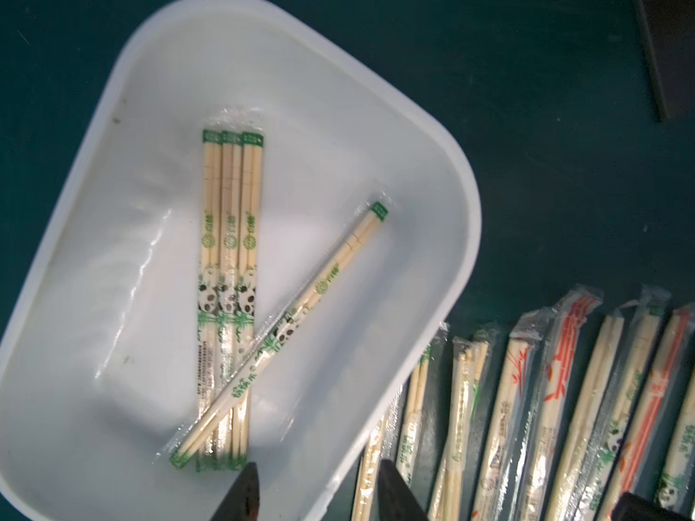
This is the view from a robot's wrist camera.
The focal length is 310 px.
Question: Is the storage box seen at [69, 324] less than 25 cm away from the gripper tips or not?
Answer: yes

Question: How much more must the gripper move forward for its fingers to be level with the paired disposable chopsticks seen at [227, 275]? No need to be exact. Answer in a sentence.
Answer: For the fingertips to be even with the paired disposable chopsticks seen at [227, 275], the arm must advance 11 cm.

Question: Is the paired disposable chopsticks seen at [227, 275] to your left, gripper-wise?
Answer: yes

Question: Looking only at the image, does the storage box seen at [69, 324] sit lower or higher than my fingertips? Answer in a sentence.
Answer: The storage box seen at [69, 324] is higher in the image.

